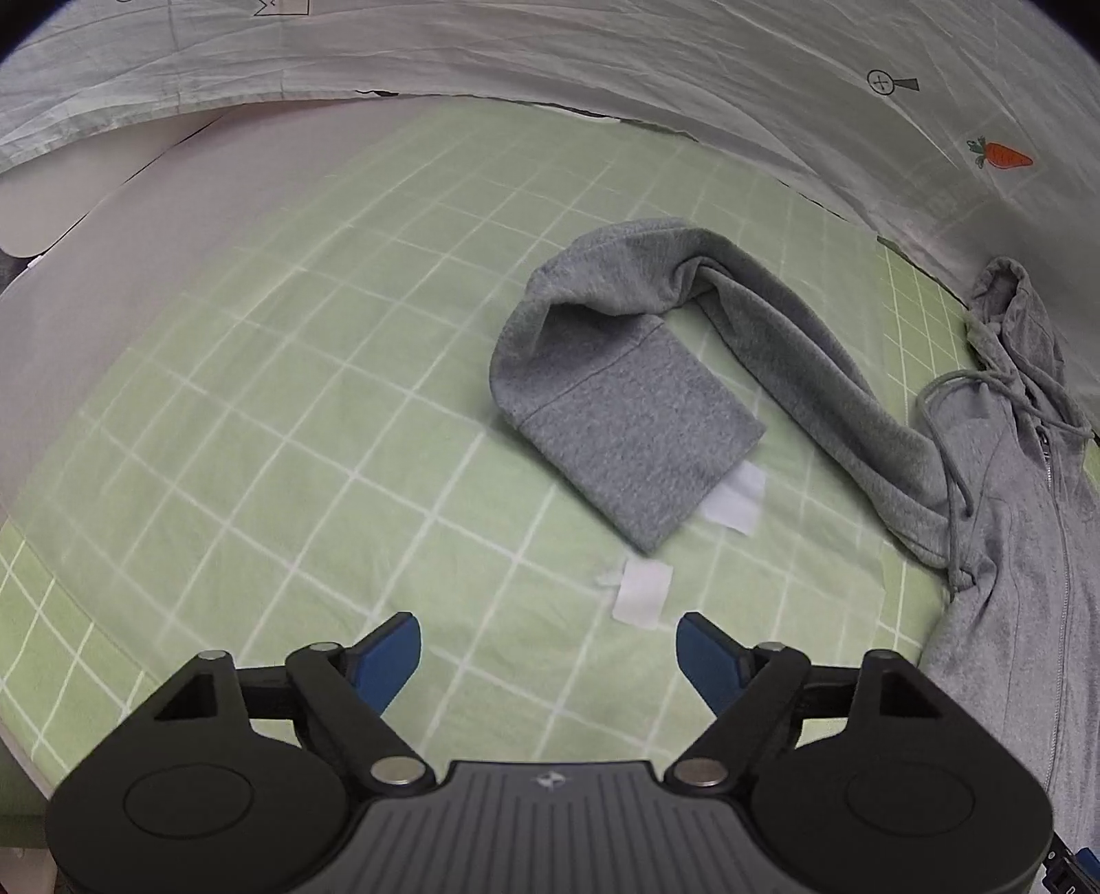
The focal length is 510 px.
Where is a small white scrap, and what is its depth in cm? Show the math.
Pixel: (647, 578)
Edges: (633, 625), (652, 559)
Span in the image = √((652 - 633)² + (625 - 559)²) = 69 px
Real span ≈ 2.8 cm
Distance from the camera = focal length × real span / span in the image = 510 × 2.8 / 69 = 20.7 cm
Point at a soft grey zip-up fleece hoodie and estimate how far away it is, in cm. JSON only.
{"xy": [590, 373], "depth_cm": 23.0}
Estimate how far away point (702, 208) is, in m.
0.334
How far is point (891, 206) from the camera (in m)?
0.377
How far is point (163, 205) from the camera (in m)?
0.261
